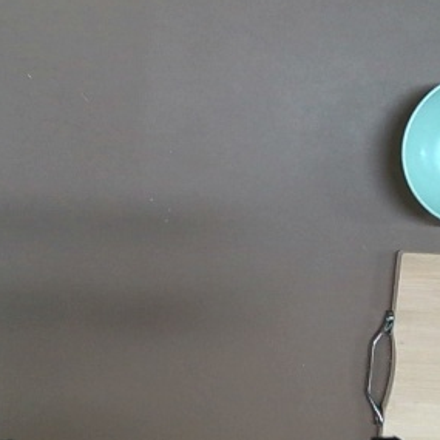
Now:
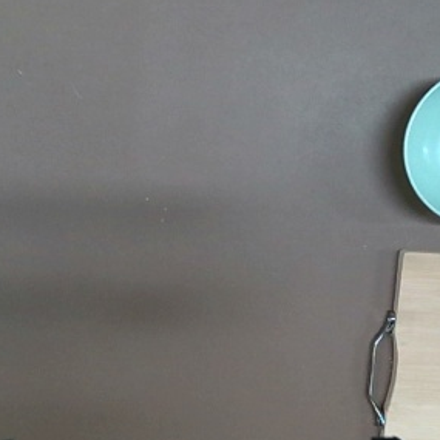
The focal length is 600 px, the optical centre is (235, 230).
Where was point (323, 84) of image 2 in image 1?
[324, 89]
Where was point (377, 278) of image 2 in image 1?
[376, 278]
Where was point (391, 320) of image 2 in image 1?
[389, 319]
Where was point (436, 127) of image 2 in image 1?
[433, 131]
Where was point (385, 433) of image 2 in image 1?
[383, 431]
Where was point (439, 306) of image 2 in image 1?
[436, 306]
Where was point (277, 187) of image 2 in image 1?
[278, 189]
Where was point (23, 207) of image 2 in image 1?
[31, 207]
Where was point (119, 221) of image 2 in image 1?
[124, 221]
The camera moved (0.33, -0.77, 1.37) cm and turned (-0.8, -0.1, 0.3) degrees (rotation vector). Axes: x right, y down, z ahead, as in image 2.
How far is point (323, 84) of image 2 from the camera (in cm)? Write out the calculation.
In image 1: (324, 89)
Lens distortion: small
Corrected for the turn = (324, 89) rotated by (0.8, 0.1, -0.3) degrees = (325, 80)
Disparity in y = 80 - 84 = -4 px, too small to triangulate
Estimated depth: about 54.2 cm
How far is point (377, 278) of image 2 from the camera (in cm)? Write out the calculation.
In image 1: (376, 278)
Lens distortion: small
Corrected for the turn = (376, 278) rotated by (0.8, 0.1, -0.3) degrees = (377, 269)
Disparity in y = 269 - 278 = -9 px, too small to triangulate
Estimated depth: about 56.6 cm
